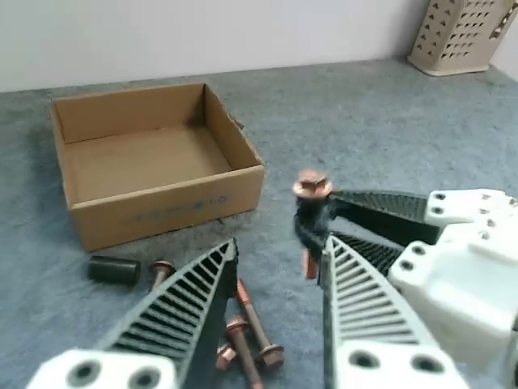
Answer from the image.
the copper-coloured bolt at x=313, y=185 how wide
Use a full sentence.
The true width of the copper-coloured bolt at x=313, y=185 is 0.7 inches.

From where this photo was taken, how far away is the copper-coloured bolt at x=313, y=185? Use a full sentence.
The estimated depth of the copper-coloured bolt at x=313, y=185 from the camera is 7.1 inches.

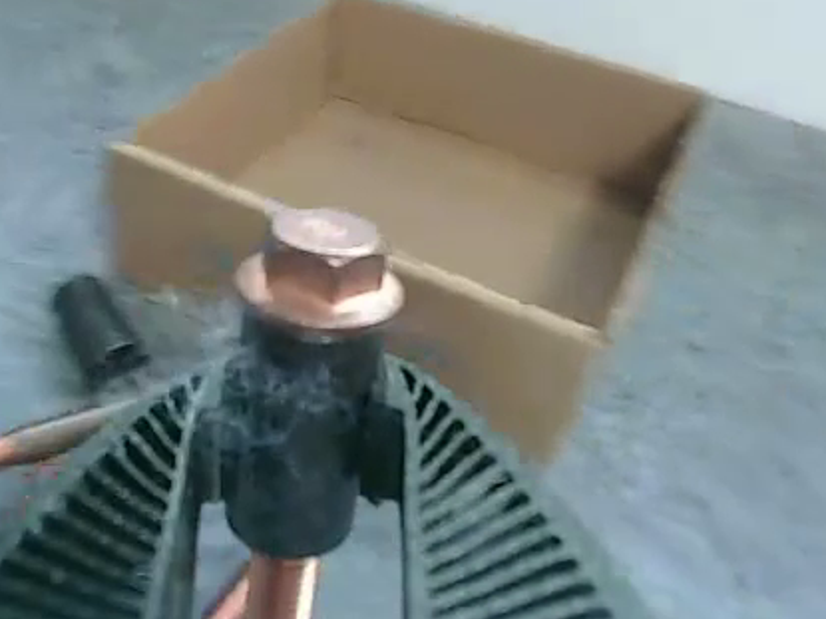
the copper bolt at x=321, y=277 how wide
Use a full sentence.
The true width of the copper bolt at x=321, y=277 is 0.7 inches.

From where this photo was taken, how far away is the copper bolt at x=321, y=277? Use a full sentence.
The estimated depth of the copper bolt at x=321, y=277 from the camera is 4.0 inches.

